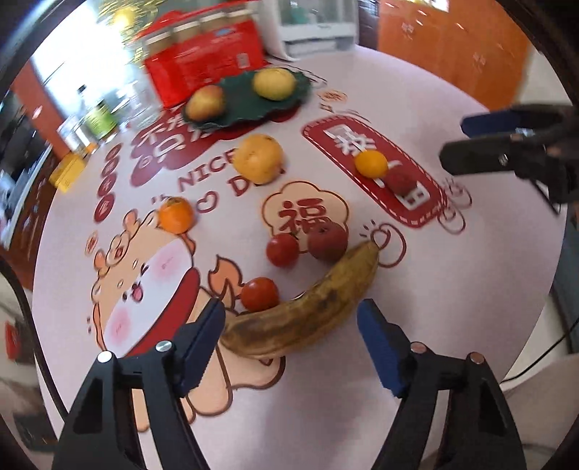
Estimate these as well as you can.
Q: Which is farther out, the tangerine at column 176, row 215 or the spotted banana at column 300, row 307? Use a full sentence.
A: Between the spotted banana at column 300, row 307 and the tangerine at column 176, row 215, the one that lies farther from the camera is the tangerine.
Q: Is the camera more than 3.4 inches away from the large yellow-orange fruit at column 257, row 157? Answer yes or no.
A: Yes.
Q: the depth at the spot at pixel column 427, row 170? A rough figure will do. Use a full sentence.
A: The spot at pixel column 427, row 170 lies at roughly 23 centimetres from the camera.
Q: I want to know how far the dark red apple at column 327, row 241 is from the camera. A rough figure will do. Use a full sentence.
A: Measured from the camera, the dark red apple at column 327, row 241 is 17 centimetres away.
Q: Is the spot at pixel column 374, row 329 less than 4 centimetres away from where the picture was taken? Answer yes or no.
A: No.
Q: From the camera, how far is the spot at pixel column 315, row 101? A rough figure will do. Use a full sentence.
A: Relative to the camera, the spot at pixel column 315, row 101 sits at a depth of 32 centimetres.
